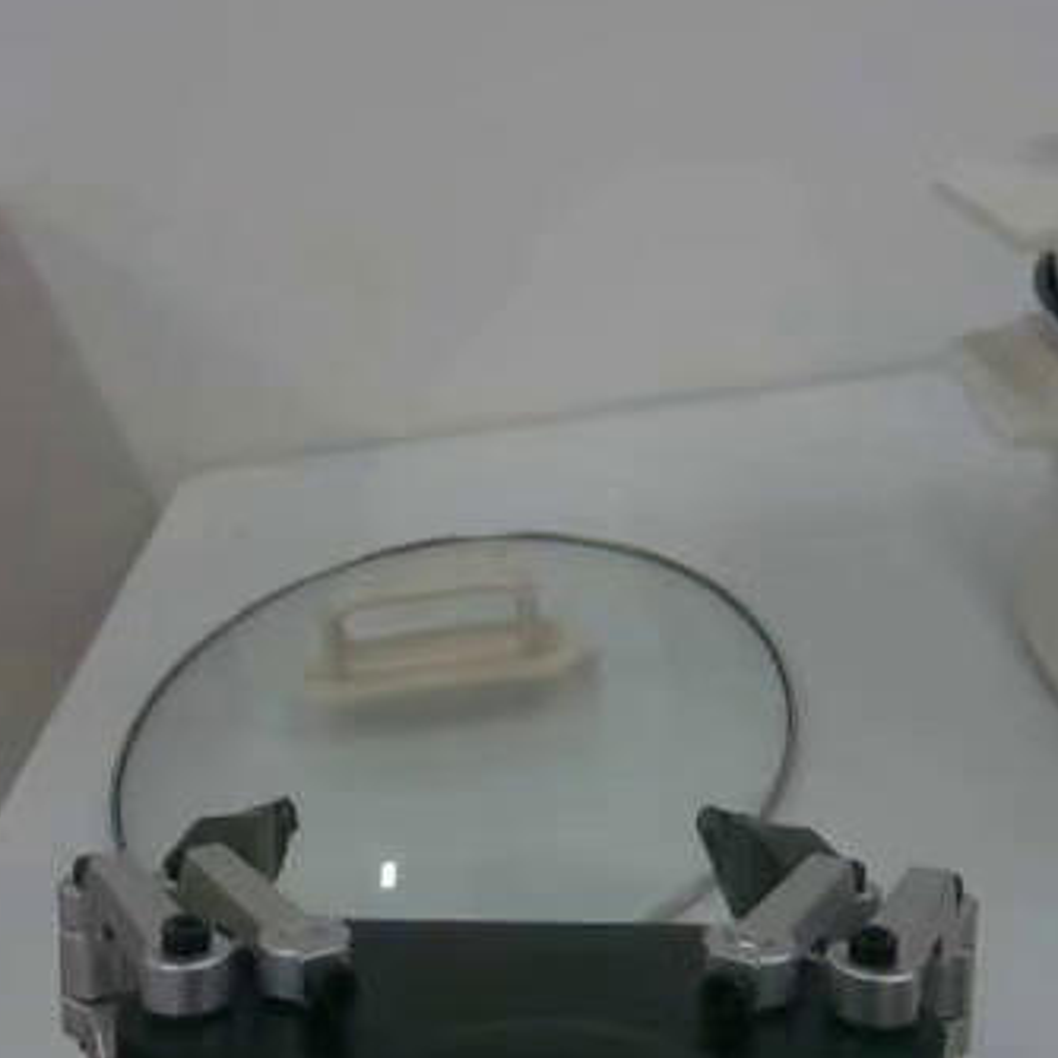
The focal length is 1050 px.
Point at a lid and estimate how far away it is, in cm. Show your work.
Location: (502, 698)
Edges: (139, 720), (794, 732)
Span in pixels = sqrt((794 - 139)^2 + (732 - 720)^2) = 655 px
True span: about 28.1 cm
Depth = focal length * true span / span in pixels = 1050 * 28.1 / 655 = 45.0 cm
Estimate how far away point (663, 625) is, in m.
0.464
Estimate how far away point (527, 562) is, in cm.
52.4
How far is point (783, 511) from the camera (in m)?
0.530
